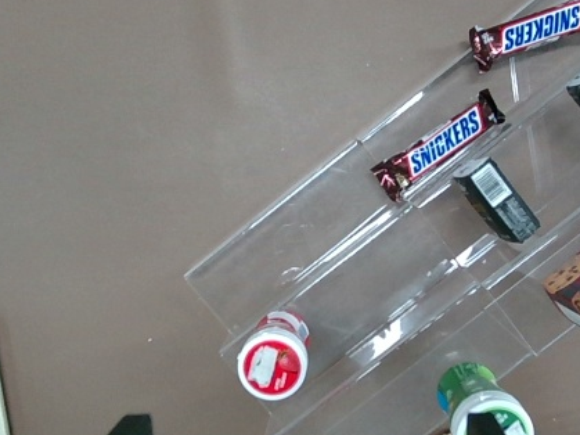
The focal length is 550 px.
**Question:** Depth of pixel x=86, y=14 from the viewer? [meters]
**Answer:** 0.588

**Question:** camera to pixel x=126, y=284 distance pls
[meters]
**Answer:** 0.605

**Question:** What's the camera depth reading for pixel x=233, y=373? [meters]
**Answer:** 0.601

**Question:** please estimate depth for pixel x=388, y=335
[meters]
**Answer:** 0.526

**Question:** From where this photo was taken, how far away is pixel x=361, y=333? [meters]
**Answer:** 0.587

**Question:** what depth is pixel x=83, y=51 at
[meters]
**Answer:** 0.591

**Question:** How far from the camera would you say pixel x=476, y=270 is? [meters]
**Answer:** 0.534

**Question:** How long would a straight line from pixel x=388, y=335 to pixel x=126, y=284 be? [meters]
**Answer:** 0.282

